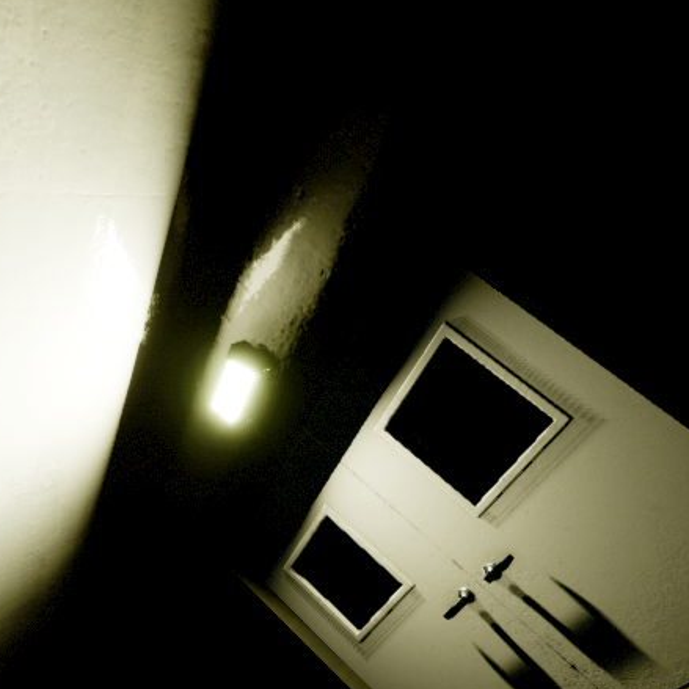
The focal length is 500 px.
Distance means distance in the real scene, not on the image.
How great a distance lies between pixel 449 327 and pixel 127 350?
1.92 m

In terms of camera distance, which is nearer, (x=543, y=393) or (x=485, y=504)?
(x=543, y=393)

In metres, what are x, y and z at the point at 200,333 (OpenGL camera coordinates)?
(-0.94, 0.05, -3.41)

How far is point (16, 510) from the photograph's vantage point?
323 centimetres

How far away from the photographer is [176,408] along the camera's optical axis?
3.74 m

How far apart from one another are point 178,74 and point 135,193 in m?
0.55

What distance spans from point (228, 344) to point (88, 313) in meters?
0.83

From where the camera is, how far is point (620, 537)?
7.59 feet

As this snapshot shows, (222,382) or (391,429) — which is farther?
(222,382)

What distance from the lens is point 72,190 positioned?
224 centimetres

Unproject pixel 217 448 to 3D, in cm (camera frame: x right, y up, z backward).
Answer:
(-90, -76, -361)

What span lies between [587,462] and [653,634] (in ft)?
3.22

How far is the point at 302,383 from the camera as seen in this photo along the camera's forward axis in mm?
3035

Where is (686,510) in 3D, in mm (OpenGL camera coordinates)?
(1567, -762, -2128)

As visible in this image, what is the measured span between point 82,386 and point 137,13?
6.27 feet

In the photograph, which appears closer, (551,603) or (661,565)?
(661,565)

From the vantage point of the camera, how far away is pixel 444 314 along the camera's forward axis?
2.57 meters

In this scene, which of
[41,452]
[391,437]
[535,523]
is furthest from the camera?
[41,452]

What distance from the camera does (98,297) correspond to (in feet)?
8.83

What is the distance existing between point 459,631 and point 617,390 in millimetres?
1867

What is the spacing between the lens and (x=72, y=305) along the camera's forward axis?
2.60 metres

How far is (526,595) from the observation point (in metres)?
2.66

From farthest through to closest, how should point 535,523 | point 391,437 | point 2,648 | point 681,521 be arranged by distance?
point 2,648 → point 391,437 → point 535,523 → point 681,521
